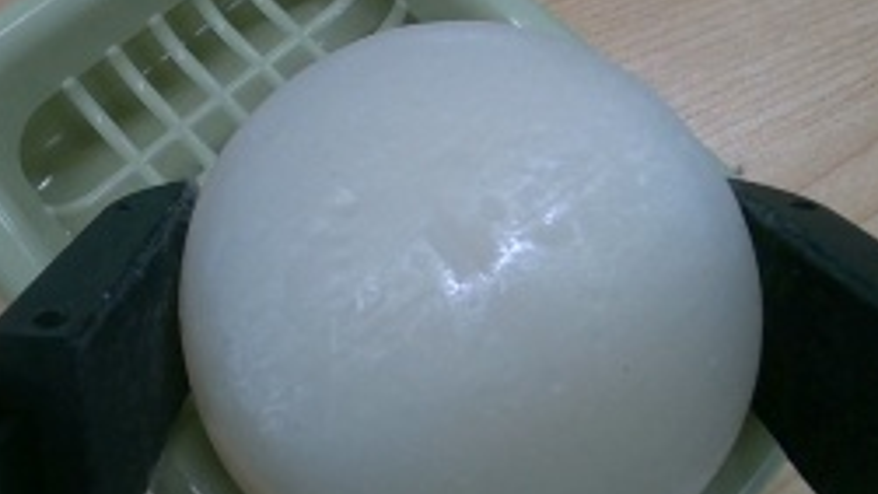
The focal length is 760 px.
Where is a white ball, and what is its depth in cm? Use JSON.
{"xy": [473, 275], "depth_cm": 6.9}
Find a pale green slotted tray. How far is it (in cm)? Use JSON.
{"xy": [85, 103], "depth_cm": 12.6}
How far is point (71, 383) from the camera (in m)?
0.065
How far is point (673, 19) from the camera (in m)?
0.155
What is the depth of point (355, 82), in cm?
8.1
